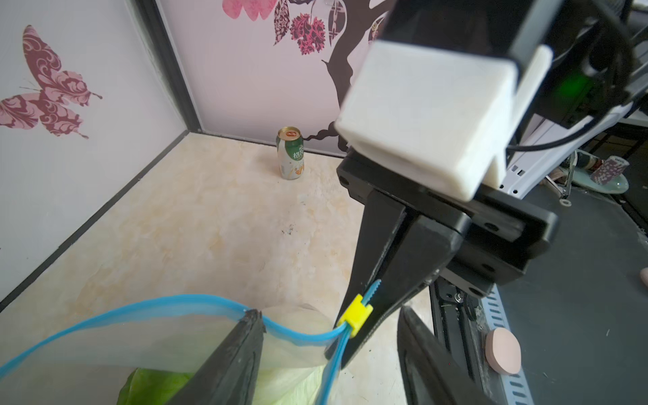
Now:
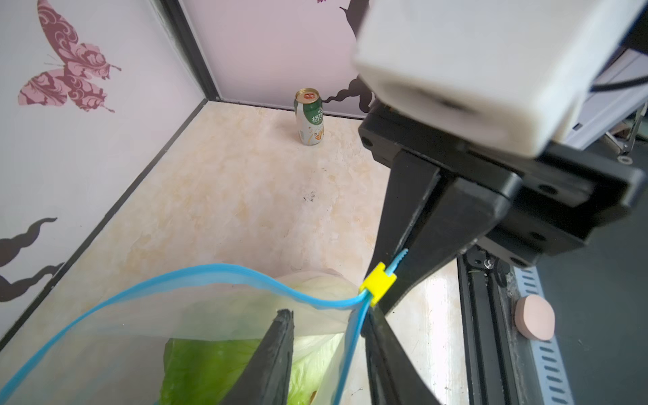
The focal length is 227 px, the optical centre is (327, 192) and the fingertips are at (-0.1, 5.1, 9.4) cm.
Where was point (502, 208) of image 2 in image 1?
[456, 242]
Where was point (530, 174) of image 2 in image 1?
[477, 214]
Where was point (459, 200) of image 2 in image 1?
[422, 234]
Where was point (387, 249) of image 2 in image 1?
[361, 280]
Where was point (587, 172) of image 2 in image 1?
[518, 213]
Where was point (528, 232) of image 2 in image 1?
[480, 263]
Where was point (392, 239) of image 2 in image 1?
[366, 271]
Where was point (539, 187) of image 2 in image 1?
[485, 225]
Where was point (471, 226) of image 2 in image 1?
[432, 258]
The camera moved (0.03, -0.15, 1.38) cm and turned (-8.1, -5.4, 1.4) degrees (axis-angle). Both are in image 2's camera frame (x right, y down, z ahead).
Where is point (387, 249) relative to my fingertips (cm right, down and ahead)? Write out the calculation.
Match in image 1: (361, 280)
Lens distortion: small
Without the rotation = (361, 280) rotated by (8.1, 5.4, -1.4) degrees = (383, 245)
Parallax in x = 383 − 387 = -4 px, too small to triangulate
Depth ≈ 10.2 cm
Right of the camera ≈ 2.7 cm
Down from the camera ≈ 2.4 cm
Offset = (right, down, depth) − fingertips = (2.7, 2.4, 10.2) − (-0.1, 5.1, 9.4) = (2.8, -2.7, 0.8) cm
Would closing now pinch that exact spot? no
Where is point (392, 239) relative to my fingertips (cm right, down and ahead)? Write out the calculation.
Match in image 1: (366, 271)
Lens distortion: small
Without the rotation = (366, 271) rotated by (8.1, 5.4, -1.4) degrees = (388, 237)
Parallax in x = 388 − 392 = -4 px, too small to triangulate
Depth ≈ 10.1 cm
Right of the camera ≈ 2.9 cm
Down from the camera ≈ 1.9 cm
Offset = (right, down, depth) − fingertips = (2.9, 1.9, 10.1) − (-0.1, 5.1, 9.4) = (3.0, -3.2, 0.7) cm
Would closing now pinch that exact spot? no
